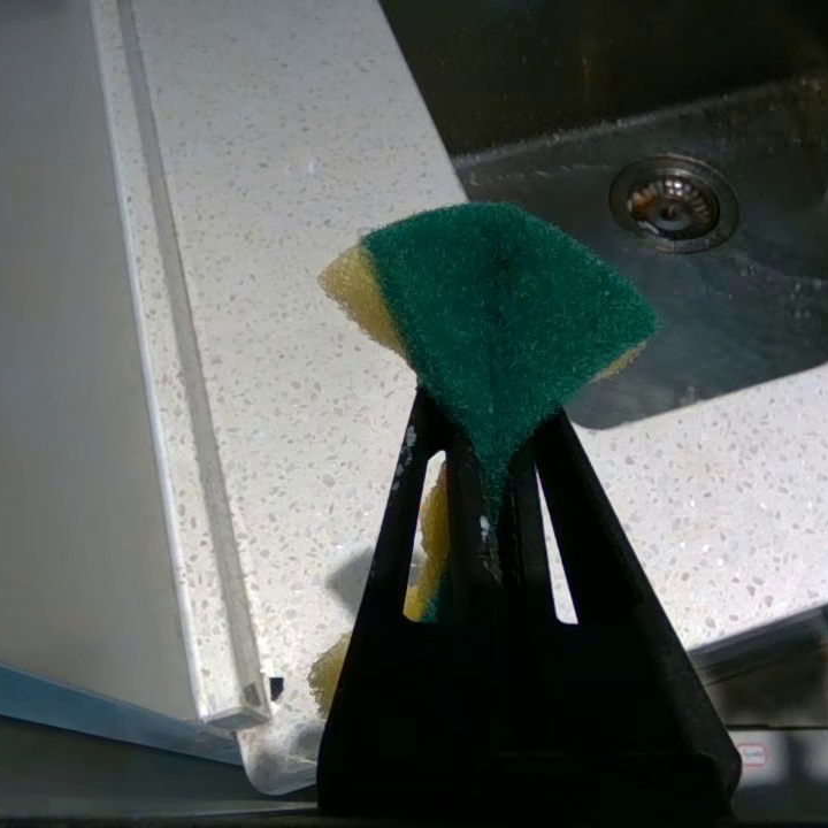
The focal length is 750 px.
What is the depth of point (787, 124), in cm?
73.3
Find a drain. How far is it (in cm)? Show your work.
Position in the image: (674, 205)
Endpoints: (621, 170), (730, 234)
Span in pixels = √((730 - 621)² + (234 - 170)²) = 126 px
Real span ≈ 11.8 cm
Depth = focal length × real span / span in pixels = 750 × 11.8 / 126 = 70.2 cm
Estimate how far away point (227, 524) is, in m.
0.317
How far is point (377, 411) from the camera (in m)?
0.341
